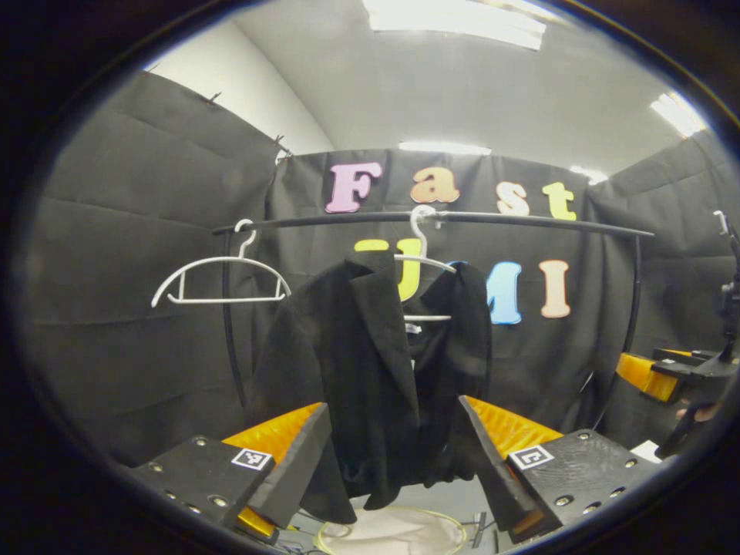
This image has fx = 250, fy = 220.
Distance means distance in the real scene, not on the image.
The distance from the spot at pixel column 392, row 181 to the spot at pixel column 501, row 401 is 1.39 metres.
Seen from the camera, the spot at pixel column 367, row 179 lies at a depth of 1.35 metres.
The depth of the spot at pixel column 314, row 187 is 1.43 metres.
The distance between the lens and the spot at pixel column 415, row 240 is 1.14 metres.
